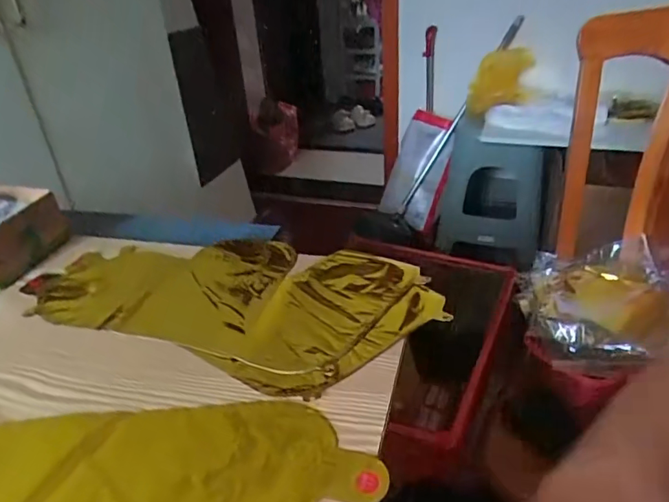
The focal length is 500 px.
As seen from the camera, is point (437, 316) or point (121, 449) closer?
point (121, 449)

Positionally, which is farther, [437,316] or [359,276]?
[359,276]

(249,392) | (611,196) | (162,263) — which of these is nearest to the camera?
(249,392)

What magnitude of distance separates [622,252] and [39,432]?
3.011ft

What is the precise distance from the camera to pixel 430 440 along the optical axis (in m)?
0.82

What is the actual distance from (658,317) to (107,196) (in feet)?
3.54

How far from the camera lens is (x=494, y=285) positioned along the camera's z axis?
103.4cm

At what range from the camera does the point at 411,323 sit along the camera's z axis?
462 millimetres

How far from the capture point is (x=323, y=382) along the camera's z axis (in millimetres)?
412

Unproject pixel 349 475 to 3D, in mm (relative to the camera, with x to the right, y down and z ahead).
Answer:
(10, 154, 341)

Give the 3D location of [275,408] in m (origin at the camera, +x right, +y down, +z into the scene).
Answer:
(-0.047, 0.127, 0.401)

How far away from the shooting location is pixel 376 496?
326 millimetres

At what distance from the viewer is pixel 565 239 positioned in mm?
1423

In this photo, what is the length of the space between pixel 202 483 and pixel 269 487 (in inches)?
1.86

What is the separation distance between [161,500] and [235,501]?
51mm

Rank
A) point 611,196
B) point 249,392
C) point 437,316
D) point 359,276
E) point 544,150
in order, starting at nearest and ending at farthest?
point 249,392
point 437,316
point 359,276
point 611,196
point 544,150

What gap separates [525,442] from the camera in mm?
801

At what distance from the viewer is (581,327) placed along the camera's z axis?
75.9 cm

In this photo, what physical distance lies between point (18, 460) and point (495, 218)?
203.3 cm

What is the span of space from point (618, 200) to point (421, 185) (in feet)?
2.53

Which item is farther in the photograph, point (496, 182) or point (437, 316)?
point (496, 182)

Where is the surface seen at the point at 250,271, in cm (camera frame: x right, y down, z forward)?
(-9.6, 2.3, 56.3)

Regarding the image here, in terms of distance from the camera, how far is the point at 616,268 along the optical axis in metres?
0.90
